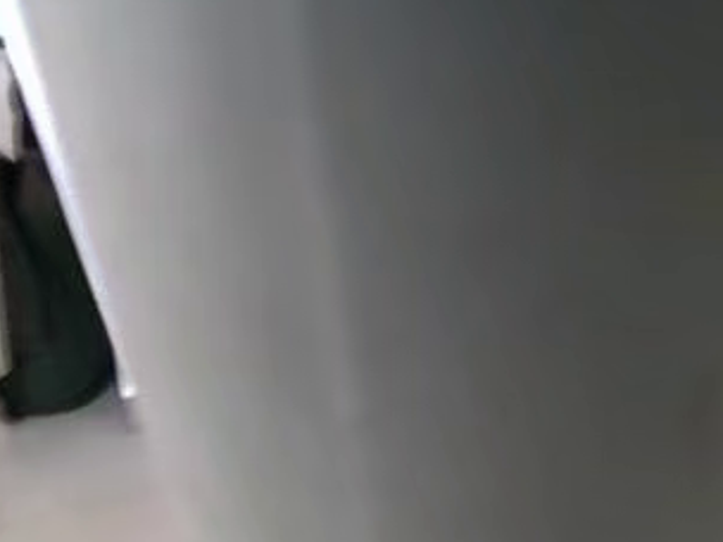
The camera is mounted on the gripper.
What's the depth of the point at <576, 362> in this frame? [centimetres]

4.2 centimetres.

What is the depth value of the spot at <650, 246>? [centimetres]

4.0 centimetres.

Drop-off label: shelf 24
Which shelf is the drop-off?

Shelf 24

Is the spot at <514, 219> less than 2 centimetres away from where the picture was taken? Reply YES or NO.

NO.

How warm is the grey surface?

A photo can't show its temperature, so I can't tell.

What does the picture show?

A blurry close-up of a plain grey surface, with a bright slanted edge and a dark shape at the left.

How far is the spot at <77, 10> from me, looking through this camera? [centimetres]

4.6 centimetres.

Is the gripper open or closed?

I can't tell, because no gripper is clearly visible in the photo.

